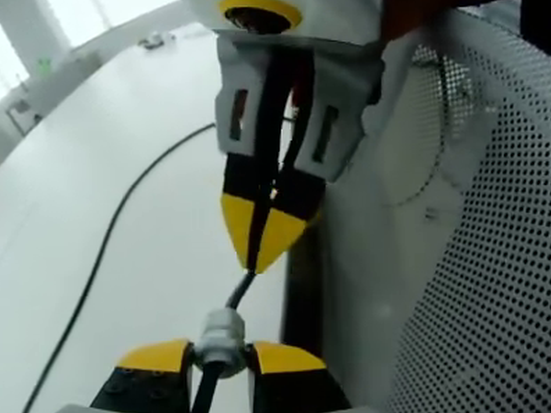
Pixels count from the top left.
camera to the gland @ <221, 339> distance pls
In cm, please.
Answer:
10.8
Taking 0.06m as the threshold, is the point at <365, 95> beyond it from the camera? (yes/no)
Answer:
yes
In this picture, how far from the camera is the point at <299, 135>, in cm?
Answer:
14.1
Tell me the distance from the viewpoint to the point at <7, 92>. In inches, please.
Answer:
81.1
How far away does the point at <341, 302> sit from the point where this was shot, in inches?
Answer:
10.2
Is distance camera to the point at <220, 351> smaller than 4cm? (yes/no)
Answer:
no
